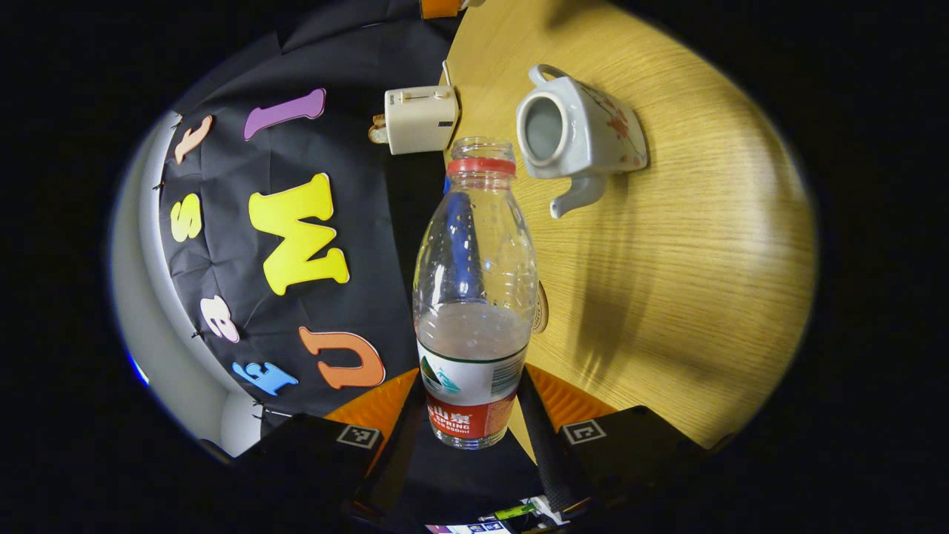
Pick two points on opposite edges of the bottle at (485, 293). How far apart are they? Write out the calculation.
Real size ≈ 5.5 cm
Opposite edges: (415, 292), (539, 295)
Size in pixels = √((539 - 415)² + (295 - 292)²) = 124 px
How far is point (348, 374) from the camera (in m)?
0.66
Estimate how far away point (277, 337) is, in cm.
59.4
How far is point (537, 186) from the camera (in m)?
0.23
